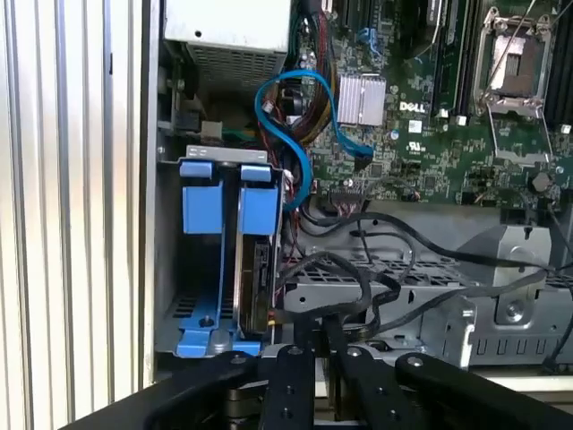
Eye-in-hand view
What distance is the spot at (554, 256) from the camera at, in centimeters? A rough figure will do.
38 centimeters
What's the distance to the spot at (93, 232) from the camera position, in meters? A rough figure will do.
0.33 meters
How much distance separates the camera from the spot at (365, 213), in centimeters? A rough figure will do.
36 centimeters
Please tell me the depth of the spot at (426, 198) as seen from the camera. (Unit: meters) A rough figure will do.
0.37 meters
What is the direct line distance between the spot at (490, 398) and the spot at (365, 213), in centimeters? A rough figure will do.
28 centimeters
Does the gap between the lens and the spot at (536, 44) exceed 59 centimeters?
no
